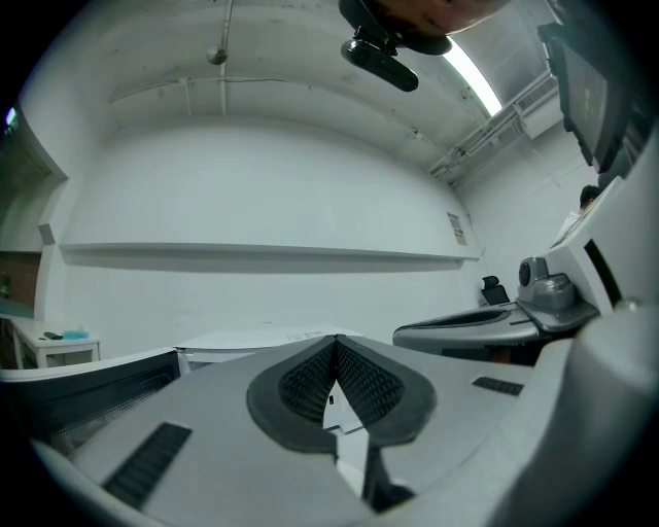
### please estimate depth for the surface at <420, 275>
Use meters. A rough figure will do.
1.55 m

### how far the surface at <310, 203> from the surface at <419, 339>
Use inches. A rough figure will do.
47 in

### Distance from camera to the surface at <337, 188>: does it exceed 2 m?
no

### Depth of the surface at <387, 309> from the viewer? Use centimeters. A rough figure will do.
129 cm

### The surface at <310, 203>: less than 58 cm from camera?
no

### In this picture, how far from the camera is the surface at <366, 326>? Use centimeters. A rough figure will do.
117 cm

